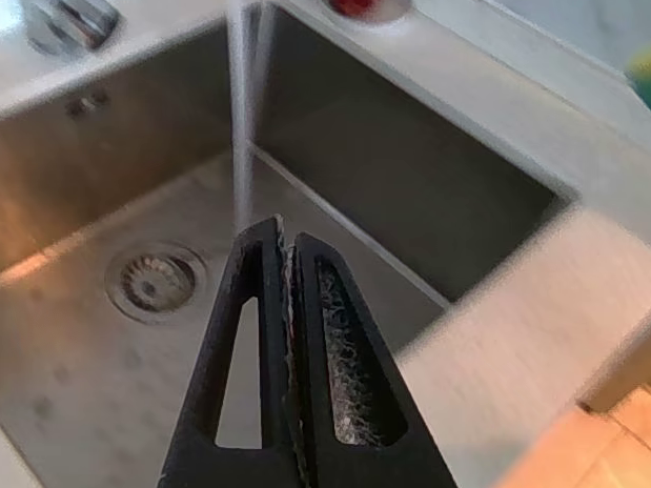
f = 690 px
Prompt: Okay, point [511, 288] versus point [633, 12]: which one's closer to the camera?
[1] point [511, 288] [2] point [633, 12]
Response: 1

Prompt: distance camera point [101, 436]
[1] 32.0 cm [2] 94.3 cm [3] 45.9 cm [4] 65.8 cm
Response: 4

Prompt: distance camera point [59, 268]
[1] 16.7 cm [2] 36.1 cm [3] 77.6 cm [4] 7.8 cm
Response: 3

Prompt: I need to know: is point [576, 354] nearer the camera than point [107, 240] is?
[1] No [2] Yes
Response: 2

